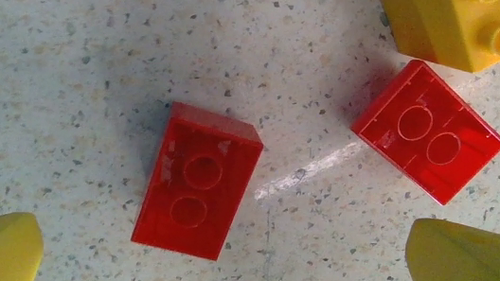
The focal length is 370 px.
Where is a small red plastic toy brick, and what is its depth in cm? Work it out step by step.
Position in the image: (419, 123)
Endpoints: (396, 166), (461, 99)
Span in pixels = sqrt((461 - 396)**2 + (166 - 99)**2) = 93 px
True span ~ 3.1 cm
Depth = focal length * true span / span in pixels = 370 * 3.1 / 93 = 12.3 cm
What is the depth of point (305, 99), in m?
0.14
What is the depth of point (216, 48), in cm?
13.4
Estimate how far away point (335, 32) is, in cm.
13.6
